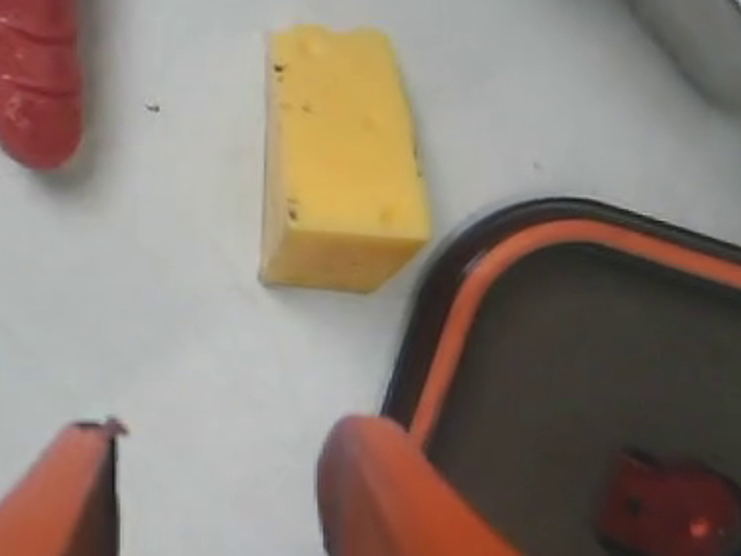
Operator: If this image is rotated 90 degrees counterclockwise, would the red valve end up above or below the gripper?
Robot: above
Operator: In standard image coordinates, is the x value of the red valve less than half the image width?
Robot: no
